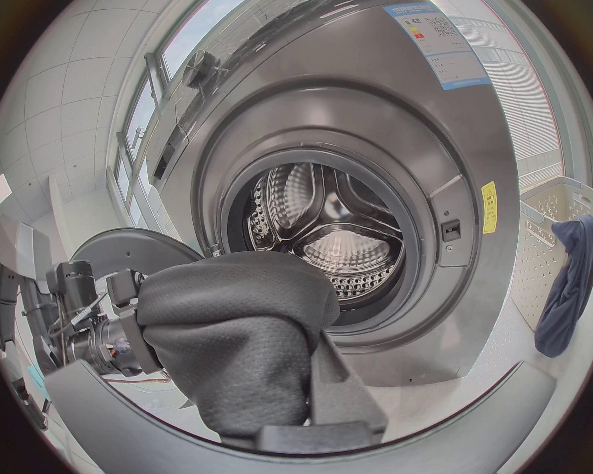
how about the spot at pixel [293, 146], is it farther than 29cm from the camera No.
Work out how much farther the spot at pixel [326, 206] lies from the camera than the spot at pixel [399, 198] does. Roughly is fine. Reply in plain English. by 33cm
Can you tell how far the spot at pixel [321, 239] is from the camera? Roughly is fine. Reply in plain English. Roughly 54cm.
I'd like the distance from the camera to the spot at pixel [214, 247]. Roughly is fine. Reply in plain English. It's roughly 31cm from the lens.
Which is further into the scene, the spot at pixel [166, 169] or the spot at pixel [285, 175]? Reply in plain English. the spot at pixel [285, 175]
